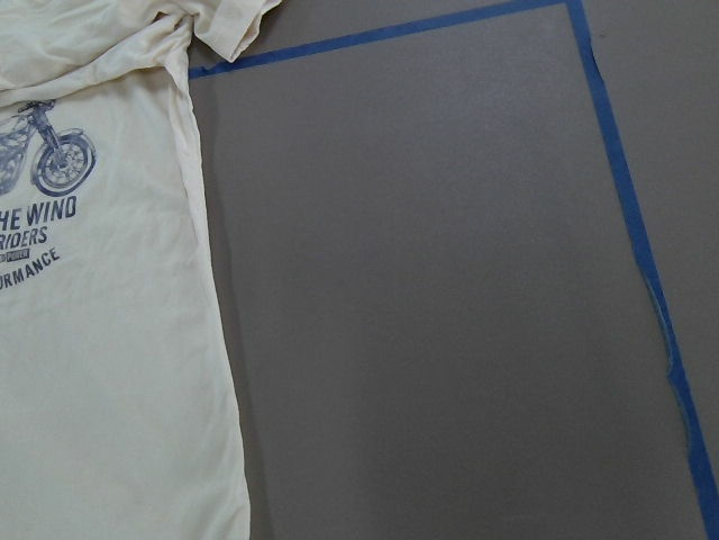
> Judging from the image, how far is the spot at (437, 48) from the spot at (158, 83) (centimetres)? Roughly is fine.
Roughly 21 centimetres in a straight line.
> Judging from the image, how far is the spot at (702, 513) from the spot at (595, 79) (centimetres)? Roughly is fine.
Roughly 25 centimetres in a straight line.
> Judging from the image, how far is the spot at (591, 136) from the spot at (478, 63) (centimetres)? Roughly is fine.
Roughly 9 centimetres in a straight line.
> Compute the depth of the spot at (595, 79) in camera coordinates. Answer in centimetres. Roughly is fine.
I'd say 33 centimetres.
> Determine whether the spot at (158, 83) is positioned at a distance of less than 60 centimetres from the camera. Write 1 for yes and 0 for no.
1
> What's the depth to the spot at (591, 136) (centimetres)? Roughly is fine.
32 centimetres or so.
